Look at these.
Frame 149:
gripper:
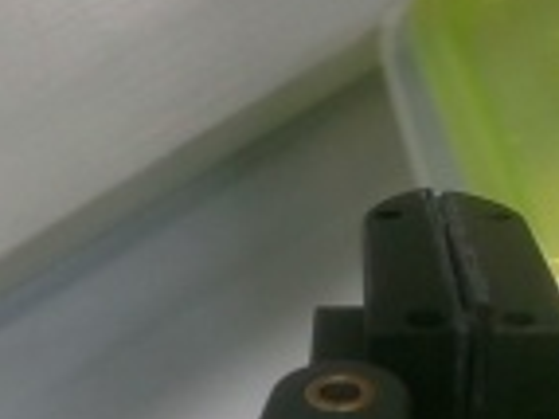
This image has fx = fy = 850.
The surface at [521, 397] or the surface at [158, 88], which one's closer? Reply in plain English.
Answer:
The surface at [521, 397] is the nearer one.
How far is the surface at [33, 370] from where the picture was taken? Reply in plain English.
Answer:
About 17.2 cm from the camera.
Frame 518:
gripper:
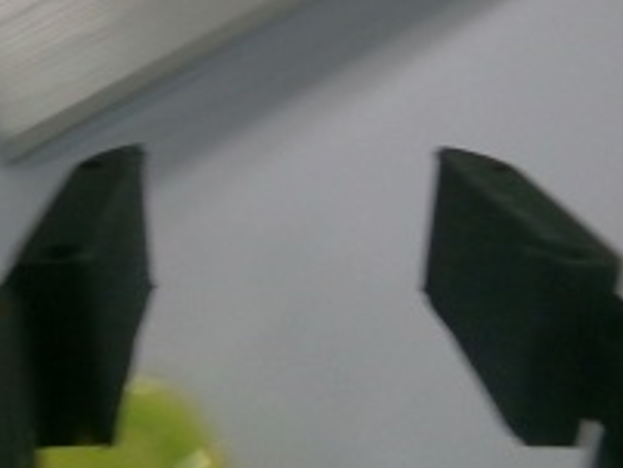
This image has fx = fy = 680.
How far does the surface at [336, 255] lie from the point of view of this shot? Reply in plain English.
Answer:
The surface at [336, 255] sits about 22.0 cm away.
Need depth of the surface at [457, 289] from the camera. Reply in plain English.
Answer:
10.3 cm.
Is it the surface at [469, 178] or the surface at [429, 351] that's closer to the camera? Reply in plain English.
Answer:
That would be the surface at [469, 178].
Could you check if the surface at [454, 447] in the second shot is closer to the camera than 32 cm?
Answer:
yes
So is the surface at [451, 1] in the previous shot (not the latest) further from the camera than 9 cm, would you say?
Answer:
yes
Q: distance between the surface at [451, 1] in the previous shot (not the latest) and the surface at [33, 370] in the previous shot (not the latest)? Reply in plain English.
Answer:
roughly 11.6 cm
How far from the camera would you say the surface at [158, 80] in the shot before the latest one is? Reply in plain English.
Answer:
The surface at [158, 80] in the shot before the latest one sits about 18.5 cm away.
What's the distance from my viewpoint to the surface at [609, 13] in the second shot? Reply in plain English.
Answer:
Estimated at 28.7 cm.
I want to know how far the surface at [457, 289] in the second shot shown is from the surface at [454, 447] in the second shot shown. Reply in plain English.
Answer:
Just about 9.8 cm.
